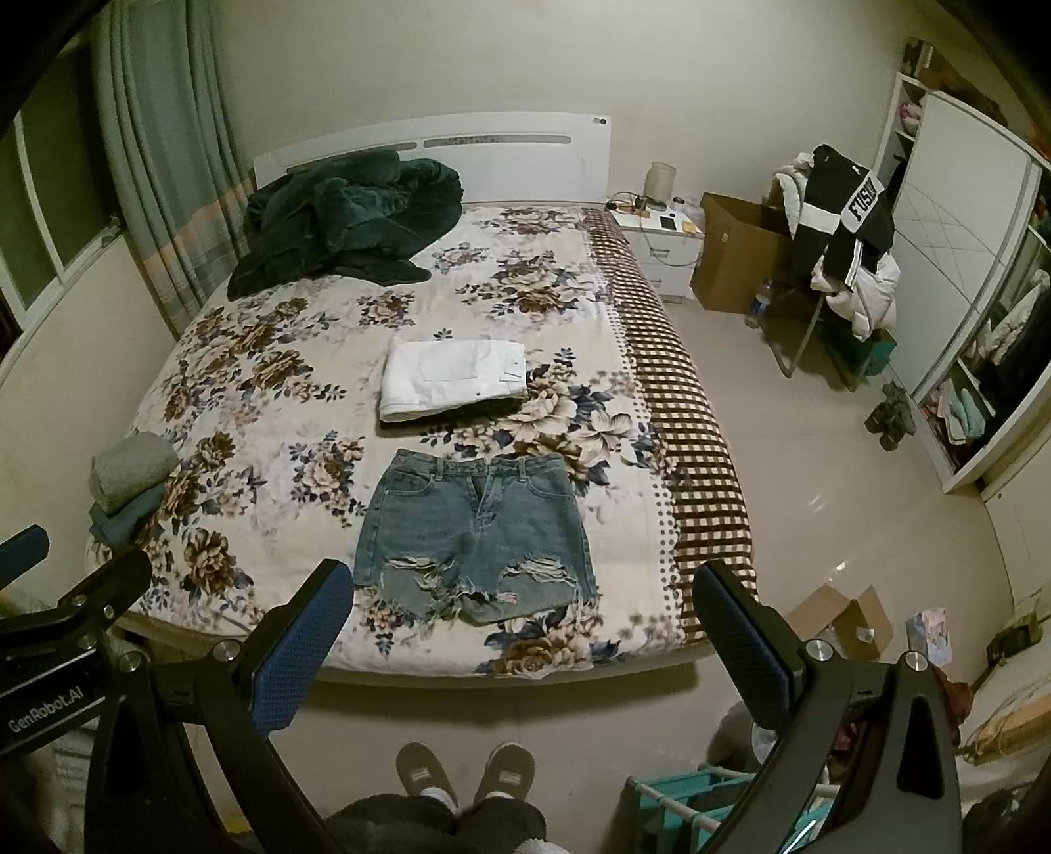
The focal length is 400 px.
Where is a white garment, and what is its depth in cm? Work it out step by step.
Location: (428, 378)
Edges: (382, 380), (525, 380)
Size in the image = 525 - 382 = 143 px
Actual size ≈ 30.5 cm
Depth = focal length · actual size / size in the image = 400 · 30.5 / 143 = 85.3 cm
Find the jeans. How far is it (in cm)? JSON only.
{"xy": [483, 540], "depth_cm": 69.9}
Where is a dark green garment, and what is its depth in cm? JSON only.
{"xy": [355, 215], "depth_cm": 115.2}
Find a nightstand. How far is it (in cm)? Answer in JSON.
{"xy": [665, 253], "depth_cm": 169.2}
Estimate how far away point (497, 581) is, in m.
0.67
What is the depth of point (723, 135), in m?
1.42
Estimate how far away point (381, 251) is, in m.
1.20
